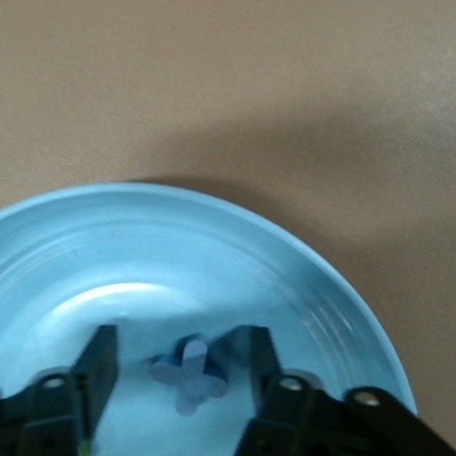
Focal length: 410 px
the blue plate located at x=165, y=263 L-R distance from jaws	Left: 6 millimetres.
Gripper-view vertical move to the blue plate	Up.
